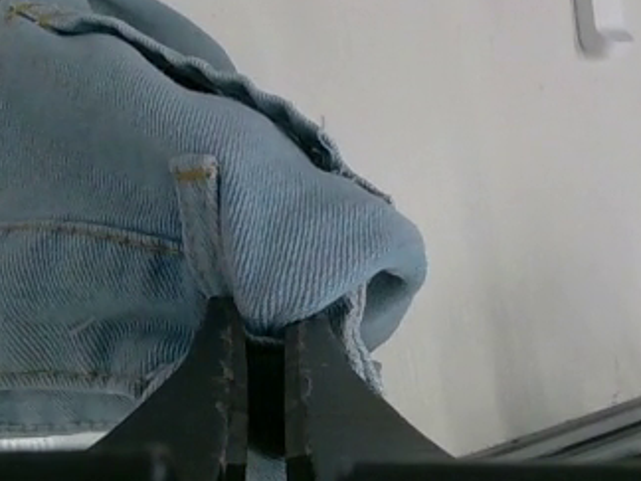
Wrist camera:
Question: Can you see whether pixel [412, 351] or pixel [632, 141] is farther from the camera? Answer in a sentence.
Answer: Between pixel [412, 351] and pixel [632, 141], the greater distance from the camera belongs to pixel [632, 141].

Question: Can you see whether pixel [564, 40] or pixel [366, 276] is farther from the camera? Answer in a sentence.
Answer: Between pixel [564, 40] and pixel [366, 276], the greater distance from the camera belongs to pixel [564, 40].

Question: Can you see whether pixel [481, 230] or pixel [394, 226] is farther from the camera? Answer in a sentence.
Answer: Between pixel [481, 230] and pixel [394, 226], the greater distance from the camera belongs to pixel [481, 230].

